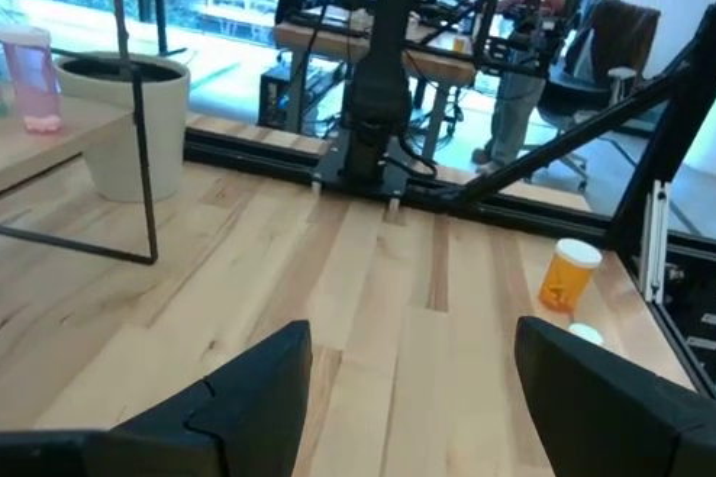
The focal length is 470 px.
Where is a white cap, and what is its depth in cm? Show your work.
Pixel: (573, 248)
Endpoints: (557, 242), (598, 263)
Apparent span = √((598 − 557)² + (263 − 242)²) = 46 px
True span ≈ 4.4 cm
Distance from the camera = focal length × true span / apparent span = 470 × 4.4 / 46 = 45.0 cm
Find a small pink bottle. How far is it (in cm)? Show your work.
Pixel: (28, 55)
Endpoints: (21, 26), (37, 132)
Apparent span = √((37 − 21)² + (132 − 26)²) = 107 px
True span ≈ 6.2 cm
Distance from the camera = focal length × true span / apparent span = 470 × 6.2 / 107 = 27.2 cm
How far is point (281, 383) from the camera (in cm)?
8.1
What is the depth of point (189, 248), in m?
0.48
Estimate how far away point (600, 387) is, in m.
0.07
